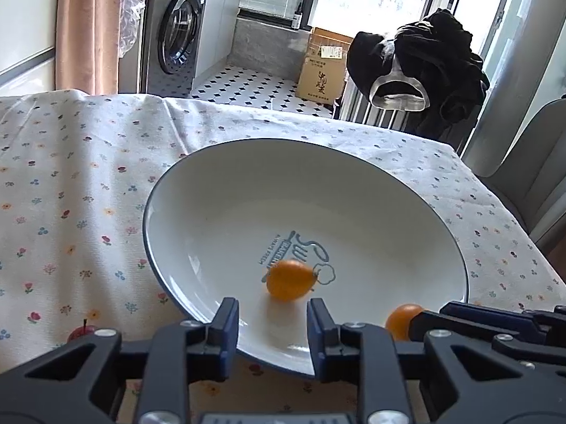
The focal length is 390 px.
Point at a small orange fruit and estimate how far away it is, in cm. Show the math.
Position in the image: (290, 280)
Endpoints: (268, 270), (309, 291)
Size in the image = sqrt((309 - 268)^2 + (291 - 270)^2) = 46 px
Real size: about 2.7 cm
Depth = focal length * real size / size in the image = 390 * 2.7 / 46 = 22.9 cm
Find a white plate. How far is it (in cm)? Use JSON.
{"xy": [384, 200], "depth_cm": 29.5}
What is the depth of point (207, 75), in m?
2.337
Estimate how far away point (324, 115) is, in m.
2.279
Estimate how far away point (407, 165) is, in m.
0.413
